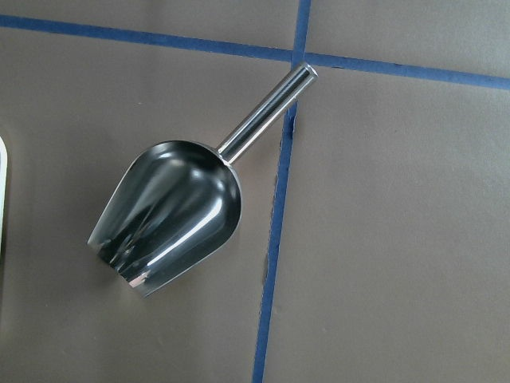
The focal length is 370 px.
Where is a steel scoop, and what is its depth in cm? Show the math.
Location: (172, 211)
Endpoints: (113, 267), (312, 68)
Size in the image = √((312 - 113)² + (267 - 68)²) = 281 px
Actual size ≈ 23.4 cm
Depth = focal length · actual size / size in the image = 370 · 23.4 / 281 = 30.8 cm
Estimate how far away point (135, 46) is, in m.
0.321
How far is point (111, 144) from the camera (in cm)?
32.8
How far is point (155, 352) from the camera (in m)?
0.344
